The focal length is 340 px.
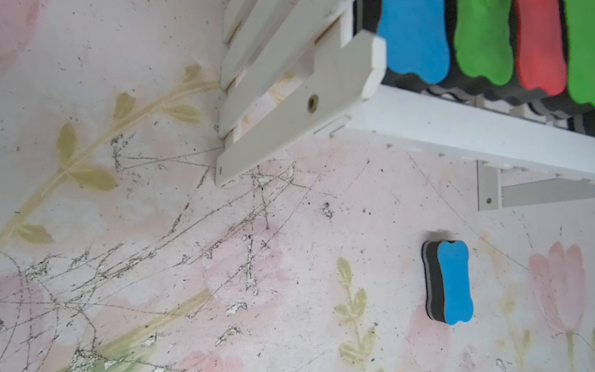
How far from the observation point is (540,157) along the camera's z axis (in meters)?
0.20

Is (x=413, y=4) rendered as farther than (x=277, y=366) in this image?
No

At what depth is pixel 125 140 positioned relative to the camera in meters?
0.23

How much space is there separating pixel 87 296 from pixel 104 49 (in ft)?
0.53

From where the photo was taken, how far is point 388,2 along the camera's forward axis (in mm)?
153

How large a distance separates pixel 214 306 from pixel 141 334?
54mm

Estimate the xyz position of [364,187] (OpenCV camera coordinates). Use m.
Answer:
(0.058, 0.003, 0.328)

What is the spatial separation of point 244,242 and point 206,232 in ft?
0.10

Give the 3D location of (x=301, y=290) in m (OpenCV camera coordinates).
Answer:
(0.002, 0.081, 0.281)

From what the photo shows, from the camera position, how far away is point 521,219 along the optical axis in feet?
1.40

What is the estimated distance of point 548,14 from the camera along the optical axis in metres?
0.20

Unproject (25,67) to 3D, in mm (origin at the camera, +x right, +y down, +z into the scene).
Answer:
(-178, -72, 211)

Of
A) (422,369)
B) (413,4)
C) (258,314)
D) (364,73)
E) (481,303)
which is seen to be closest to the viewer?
(364,73)

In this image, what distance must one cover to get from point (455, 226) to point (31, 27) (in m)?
0.40

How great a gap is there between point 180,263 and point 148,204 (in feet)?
0.15

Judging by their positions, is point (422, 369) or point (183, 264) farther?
point (422, 369)

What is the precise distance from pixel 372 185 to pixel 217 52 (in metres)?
0.17

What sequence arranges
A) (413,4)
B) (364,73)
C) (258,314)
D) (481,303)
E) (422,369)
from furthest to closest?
(481,303)
(422,369)
(258,314)
(413,4)
(364,73)

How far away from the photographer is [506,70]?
180mm

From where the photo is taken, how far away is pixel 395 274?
0.33 meters

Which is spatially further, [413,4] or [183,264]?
[183,264]

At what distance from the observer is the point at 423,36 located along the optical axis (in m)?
0.16

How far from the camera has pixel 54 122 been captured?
0.21 metres
